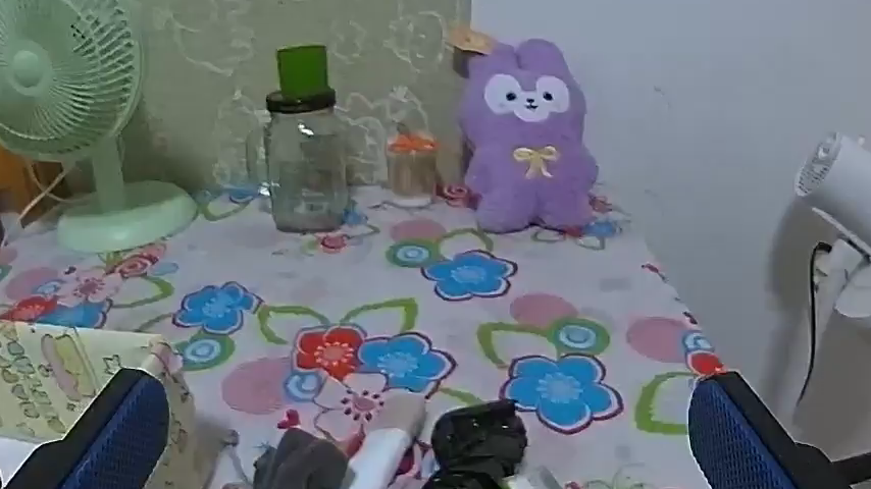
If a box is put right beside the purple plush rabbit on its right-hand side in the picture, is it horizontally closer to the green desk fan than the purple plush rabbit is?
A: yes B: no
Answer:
B
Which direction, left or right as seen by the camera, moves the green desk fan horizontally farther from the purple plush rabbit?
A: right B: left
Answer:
B
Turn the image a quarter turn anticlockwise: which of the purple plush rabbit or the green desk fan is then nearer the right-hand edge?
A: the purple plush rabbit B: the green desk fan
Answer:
A
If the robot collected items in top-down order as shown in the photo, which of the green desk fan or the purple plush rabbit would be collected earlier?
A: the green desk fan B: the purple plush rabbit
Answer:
A
